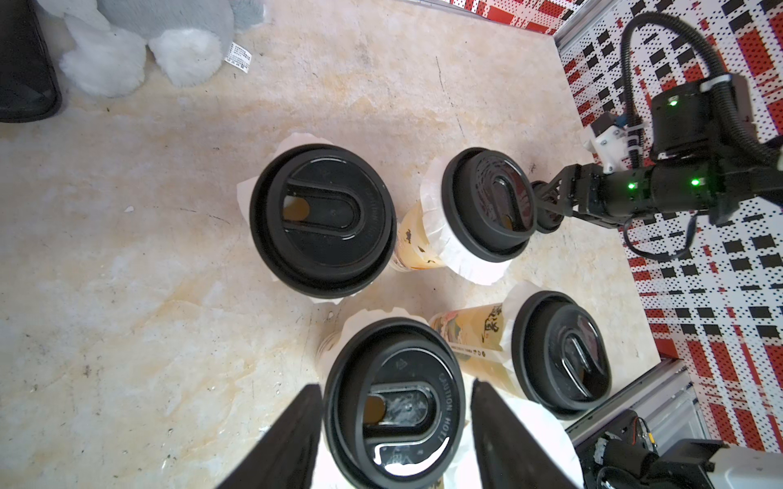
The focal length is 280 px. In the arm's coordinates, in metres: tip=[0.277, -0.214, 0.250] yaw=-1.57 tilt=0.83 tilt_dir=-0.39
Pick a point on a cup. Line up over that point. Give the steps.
Cup: at (528, 342)
Going straight down, the gripper lands at: (354, 373)
Error right in the picture ≈ 0.135 m
Error up in the picture ≈ 0.012 m
Picture right, in the arm's axes = (cos(yaw), sin(yaw)) = (cos(-1.57), sin(-1.57)) = (0.001, -1.000)
Picture up, in the arm's axes = (-sin(yaw), cos(yaw)) = (1.000, 0.001)
Move = error right · picture right + error up · picture up = 0.135 · (0.001, -1.000) + 0.012 · (1.000, 0.001) = (0.012, -0.135) m
Target = tip + move = (0.277, -0.214) + (0.012, -0.135) = (0.289, -0.349) m
Distance to move = √(0.012² + (-0.135)²) = 0.136 m
Lined up to begin with (within 0.02 m)? 0.136 ≥ 0.02, so no
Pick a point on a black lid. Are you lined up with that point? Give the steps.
Black lid: at (327, 253)
Going straight down, the gripper lands at: (354, 373)
Error right in the picture ≈ -0.018 m
Error up in the picture ≈ 0.059 m
Picture right, in the arm's axes = (cos(yaw), sin(yaw)) = (cos(-1.57), sin(-1.57)) = (0.001, -1.000)
Picture up, in the arm's axes = (-sin(yaw), cos(yaw)) = (1.000, 0.001)
Move = error right · picture right + error up · picture up = -0.018 · (0.001, -1.000) + 0.059 · (1.000, 0.001) = (0.059, 0.018) m
Target = tip + move = (0.277, -0.214) + (0.059, 0.018) = (0.336, -0.196) m
Distance to move = √(0.059² + 0.018²) = 0.062 m
Lined up (within 0.02 m)? 0.062 ≥ 0.02, so no
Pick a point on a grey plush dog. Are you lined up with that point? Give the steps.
Grey plush dog: at (186, 29)
Going straight down, the gripper lands at: (354, 373)
Error right in the picture ≈ -0.152 m
Error up in the picture ≈ 0.288 m
Picture right, in the arm's axes = (cos(yaw), sin(yaw)) = (cos(-1.57), sin(-1.57)) = (0.001, -1.000)
Picture up, in the arm's axes = (-sin(yaw), cos(yaw)) = (1.000, 0.001)
Move = error right · picture right + error up · picture up = -0.152 · (0.001, -1.000) + 0.288 · (1.000, 0.001) = (0.288, 0.152) m
Target = tip + move = (0.277, -0.214) + (0.288, 0.152) = (0.565, -0.062) m
Distance to move = √(0.288² + 0.152²) = 0.326 m
Lined up (within 0.02 m)? 0.326 ≥ 0.02, so no
